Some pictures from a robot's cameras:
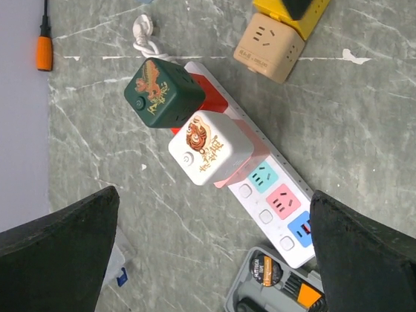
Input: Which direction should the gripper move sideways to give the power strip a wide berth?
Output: Left
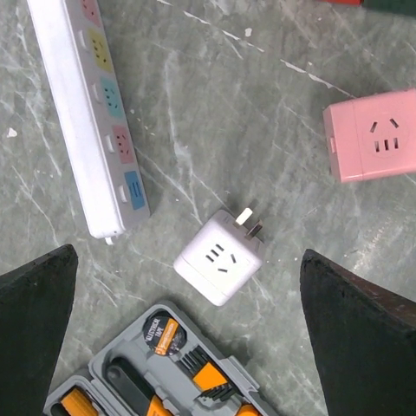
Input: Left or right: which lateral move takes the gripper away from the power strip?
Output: Right
